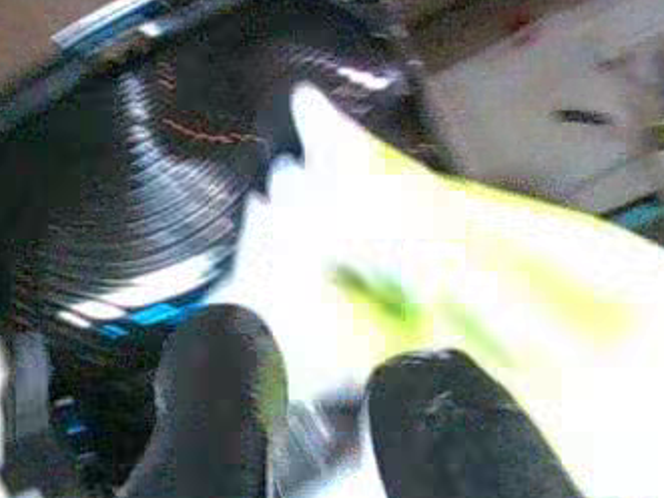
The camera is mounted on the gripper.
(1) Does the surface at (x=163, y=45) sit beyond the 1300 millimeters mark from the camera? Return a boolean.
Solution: False
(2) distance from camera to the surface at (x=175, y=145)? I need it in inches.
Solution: Around 28.2 inches
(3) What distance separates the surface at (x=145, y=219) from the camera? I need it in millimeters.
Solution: Around 718 millimeters
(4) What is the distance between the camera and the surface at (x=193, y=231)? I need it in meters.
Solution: Around 0.721 meters
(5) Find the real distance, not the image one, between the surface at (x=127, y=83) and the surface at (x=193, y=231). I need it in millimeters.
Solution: Around 140 millimeters
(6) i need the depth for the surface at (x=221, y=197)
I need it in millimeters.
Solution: Around 721 millimeters
